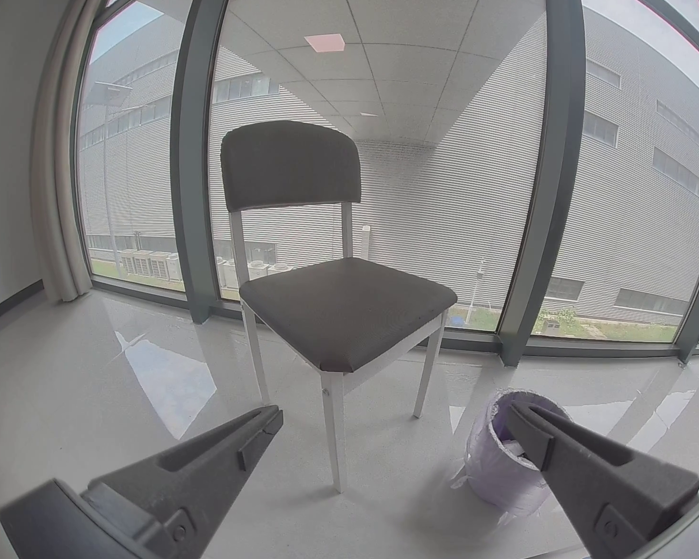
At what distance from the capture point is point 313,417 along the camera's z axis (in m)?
0.681

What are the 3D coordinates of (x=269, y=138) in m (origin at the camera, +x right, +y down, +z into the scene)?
(-0.184, -0.308, 0.499)

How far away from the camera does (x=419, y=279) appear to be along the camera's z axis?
575 millimetres

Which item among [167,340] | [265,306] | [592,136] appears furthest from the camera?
[167,340]

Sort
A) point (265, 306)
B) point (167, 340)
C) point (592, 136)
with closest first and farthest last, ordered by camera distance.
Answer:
point (265, 306), point (592, 136), point (167, 340)

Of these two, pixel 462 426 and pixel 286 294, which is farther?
pixel 462 426

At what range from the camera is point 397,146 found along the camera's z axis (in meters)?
0.832

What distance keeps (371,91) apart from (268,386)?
1076 millimetres

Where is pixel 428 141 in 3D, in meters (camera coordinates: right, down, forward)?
(0.272, -0.506, 0.797)

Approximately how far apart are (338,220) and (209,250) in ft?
2.116

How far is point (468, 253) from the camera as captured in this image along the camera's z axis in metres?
0.908

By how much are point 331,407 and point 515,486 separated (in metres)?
0.394

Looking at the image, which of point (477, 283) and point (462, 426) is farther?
point (477, 283)

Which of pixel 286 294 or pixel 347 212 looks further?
pixel 347 212

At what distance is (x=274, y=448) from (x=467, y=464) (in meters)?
0.492

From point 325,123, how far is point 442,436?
3.759 feet

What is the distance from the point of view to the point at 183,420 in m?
0.622

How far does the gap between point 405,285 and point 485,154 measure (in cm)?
64.5

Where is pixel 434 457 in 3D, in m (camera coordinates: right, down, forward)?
(0.215, 0.487, 0.547)

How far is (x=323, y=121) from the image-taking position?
853 mm

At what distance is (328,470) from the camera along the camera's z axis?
526mm

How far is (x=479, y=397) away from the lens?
732 mm

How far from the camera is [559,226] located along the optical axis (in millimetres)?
643
